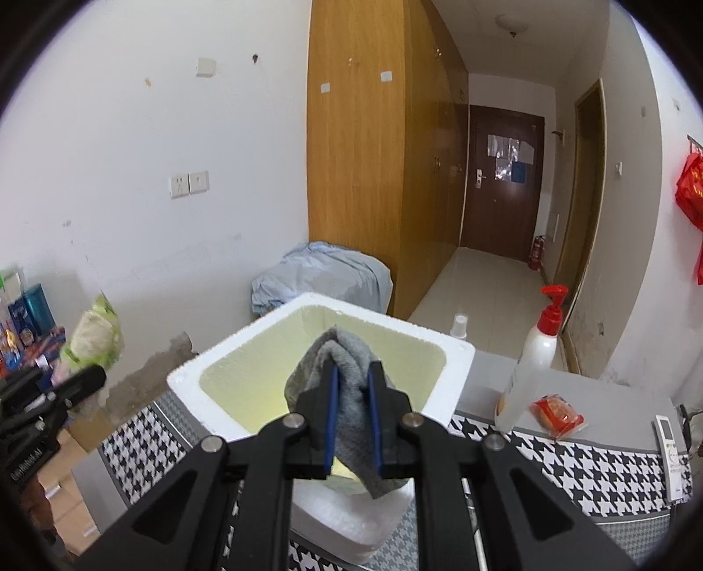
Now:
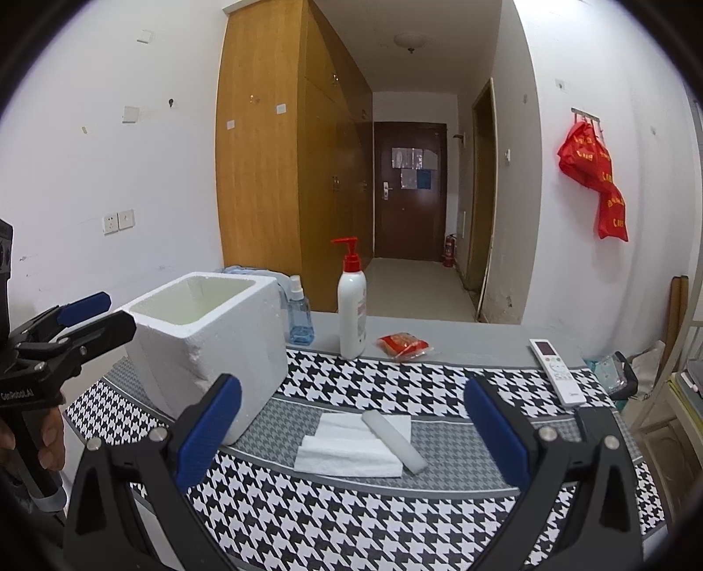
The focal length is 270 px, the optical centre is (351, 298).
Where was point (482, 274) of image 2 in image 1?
[572, 287]
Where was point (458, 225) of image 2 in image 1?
[549, 228]
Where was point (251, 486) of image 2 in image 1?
out of view
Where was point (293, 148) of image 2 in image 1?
[400, 121]
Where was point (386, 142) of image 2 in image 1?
[482, 127]
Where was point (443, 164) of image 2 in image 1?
[539, 159]
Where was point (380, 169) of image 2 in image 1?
[474, 155]
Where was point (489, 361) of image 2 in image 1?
[625, 440]
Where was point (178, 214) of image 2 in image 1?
[261, 180]
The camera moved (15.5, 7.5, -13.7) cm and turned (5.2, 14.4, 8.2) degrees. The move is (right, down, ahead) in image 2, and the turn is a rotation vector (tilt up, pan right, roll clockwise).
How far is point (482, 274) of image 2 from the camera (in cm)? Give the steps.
Match in image 1: (572, 287)
Lens distortion: too large to triangulate
Depth ≈ 262.0 cm
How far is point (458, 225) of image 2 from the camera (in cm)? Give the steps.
Match in image 1: (549, 228)
Lens distortion: too large to triangulate
Depth ≈ 331.7 cm
